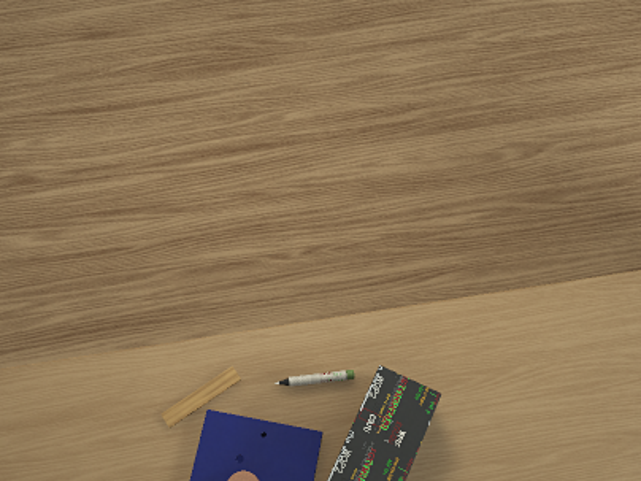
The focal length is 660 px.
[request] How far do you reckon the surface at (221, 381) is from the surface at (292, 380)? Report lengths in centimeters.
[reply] approx. 8 cm
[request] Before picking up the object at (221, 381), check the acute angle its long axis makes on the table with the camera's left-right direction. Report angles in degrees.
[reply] approx. 35°
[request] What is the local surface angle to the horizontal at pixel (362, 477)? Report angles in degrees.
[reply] approx. 0°
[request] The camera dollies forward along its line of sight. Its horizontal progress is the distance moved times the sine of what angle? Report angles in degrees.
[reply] approx. 22°
